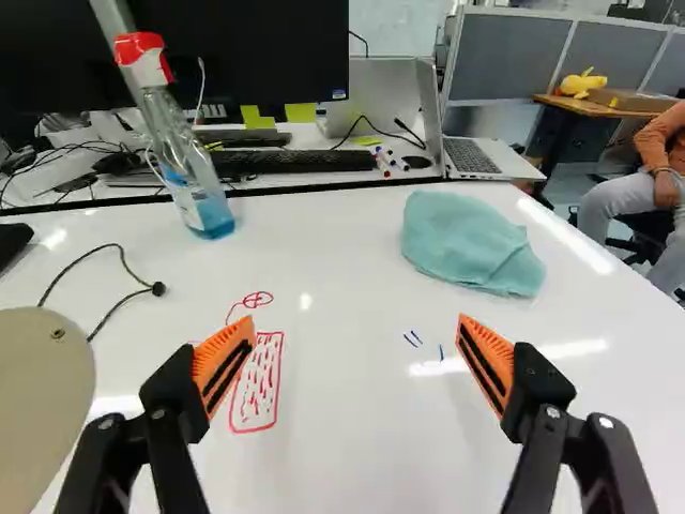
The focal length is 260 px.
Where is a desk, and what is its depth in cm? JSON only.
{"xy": [343, 459], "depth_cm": 20.0}
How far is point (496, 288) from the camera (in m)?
0.333
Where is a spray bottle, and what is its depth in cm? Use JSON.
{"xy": [184, 156], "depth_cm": 35.6}
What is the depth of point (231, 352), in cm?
15.2
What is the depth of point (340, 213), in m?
0.496
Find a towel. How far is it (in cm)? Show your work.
Pixel: (471, 243)
Endpoints: (403, 224), (539, 260)
Apparent size = √((539 − 403)² + (260 − 224)²) = 141 px
Actual size ≈ 18.8 cm
Distance from the camera = focal length × actual size ÷ apparent size = 260 × 18.8 ÷ 141 = 34.7 cm
